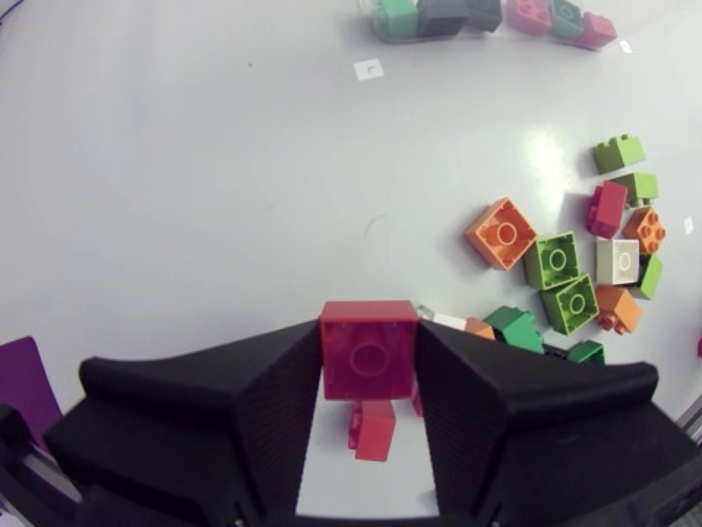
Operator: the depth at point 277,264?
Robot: 20.1 cm
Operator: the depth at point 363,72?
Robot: 19.7 cm
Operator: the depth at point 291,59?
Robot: 19.7 cm
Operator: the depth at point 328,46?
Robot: 19.6 cm
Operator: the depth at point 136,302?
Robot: 20.3 cm
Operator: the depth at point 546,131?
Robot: 19.7 cm
